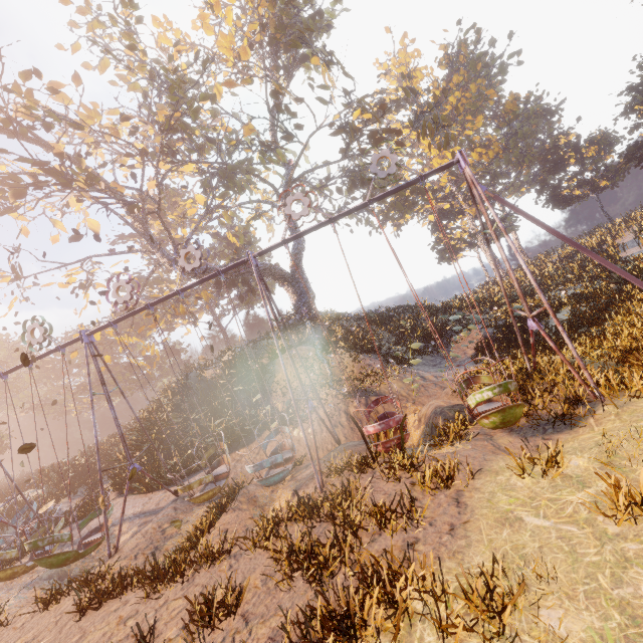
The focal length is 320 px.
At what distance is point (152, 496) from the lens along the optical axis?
12445mm

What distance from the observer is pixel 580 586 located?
315 cm

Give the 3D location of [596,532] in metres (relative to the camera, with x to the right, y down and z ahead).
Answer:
(3.11, 2.40, 3.64)

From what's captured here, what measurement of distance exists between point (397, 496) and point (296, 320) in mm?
18379

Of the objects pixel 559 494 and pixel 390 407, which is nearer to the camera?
pixel 559 494

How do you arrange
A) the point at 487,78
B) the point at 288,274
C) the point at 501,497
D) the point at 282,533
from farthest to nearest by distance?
1. the point at 487,78
2. the point at 288,274
3. the point at 282,533
4. the point at 501,497

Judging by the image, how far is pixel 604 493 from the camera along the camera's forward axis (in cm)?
394

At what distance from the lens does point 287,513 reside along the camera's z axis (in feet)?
22.2

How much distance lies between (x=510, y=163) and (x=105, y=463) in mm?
52297

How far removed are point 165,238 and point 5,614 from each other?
4480cm

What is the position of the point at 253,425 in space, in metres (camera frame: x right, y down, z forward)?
(-3.03, 4.65, 14.37)

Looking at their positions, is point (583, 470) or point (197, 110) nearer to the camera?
point (583, 470)

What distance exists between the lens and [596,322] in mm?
11938

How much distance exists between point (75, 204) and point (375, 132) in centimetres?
2001

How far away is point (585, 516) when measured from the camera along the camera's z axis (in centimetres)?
391

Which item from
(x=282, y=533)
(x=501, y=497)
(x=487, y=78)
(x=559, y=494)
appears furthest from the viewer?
(x=487, y=78)

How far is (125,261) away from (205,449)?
20373 mm

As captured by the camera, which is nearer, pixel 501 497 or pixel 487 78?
pixel 501 497

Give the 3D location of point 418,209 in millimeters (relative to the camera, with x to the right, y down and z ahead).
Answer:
(11846, -13687, 39281)

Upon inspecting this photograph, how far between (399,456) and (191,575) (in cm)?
456

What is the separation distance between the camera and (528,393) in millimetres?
7719

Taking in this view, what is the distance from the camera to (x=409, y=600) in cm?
373

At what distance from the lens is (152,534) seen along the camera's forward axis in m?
8.97
